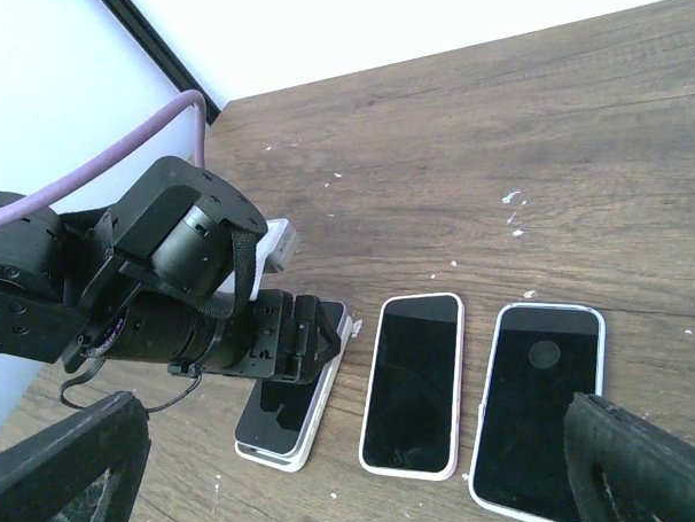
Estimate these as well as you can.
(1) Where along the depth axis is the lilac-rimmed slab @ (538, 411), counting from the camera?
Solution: Approx. 12.0 inches.
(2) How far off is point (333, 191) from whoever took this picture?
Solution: Approx. 22.5 inches.
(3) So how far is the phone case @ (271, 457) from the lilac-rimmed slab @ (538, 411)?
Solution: Approx. 8.6 inches.
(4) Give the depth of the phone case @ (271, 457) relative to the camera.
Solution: Approx. 14.9 inches.
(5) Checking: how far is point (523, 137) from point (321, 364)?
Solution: Approx. 12.5 inches.
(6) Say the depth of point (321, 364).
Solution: Approx. 14.6 inches.
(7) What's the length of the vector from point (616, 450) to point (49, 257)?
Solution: Approx. 9.7 inches.
